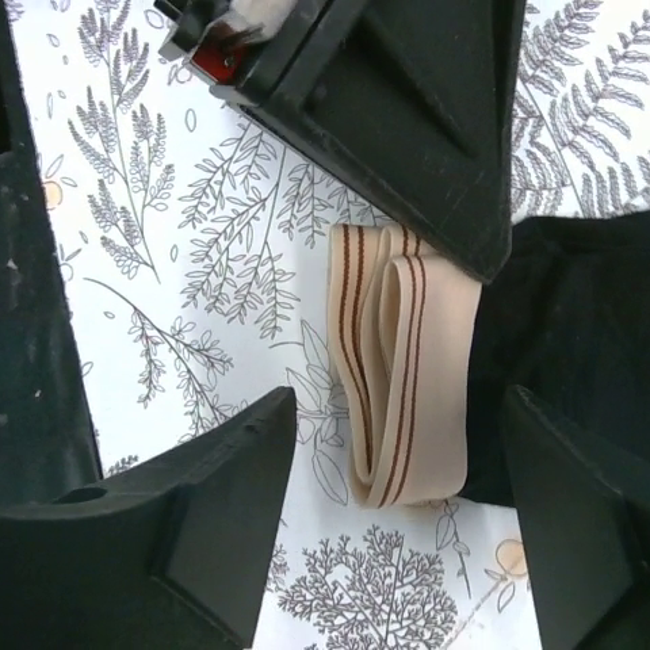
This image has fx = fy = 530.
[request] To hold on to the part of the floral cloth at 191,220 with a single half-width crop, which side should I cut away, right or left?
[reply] Right
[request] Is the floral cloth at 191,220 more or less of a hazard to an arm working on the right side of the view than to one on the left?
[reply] Less
